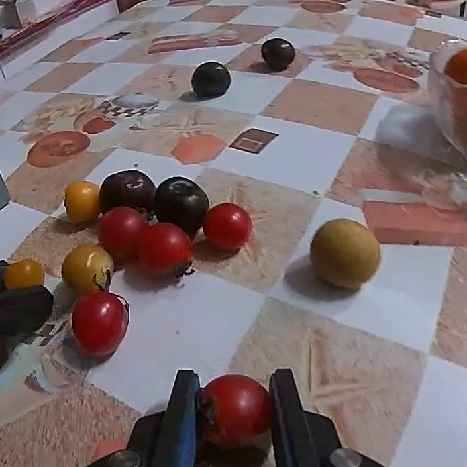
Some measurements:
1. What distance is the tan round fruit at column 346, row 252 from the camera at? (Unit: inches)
The tan round fruit at column 346, row 252 sits about 5.7 inches away.
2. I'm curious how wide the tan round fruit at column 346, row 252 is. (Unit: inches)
1.1 inches, roughly.
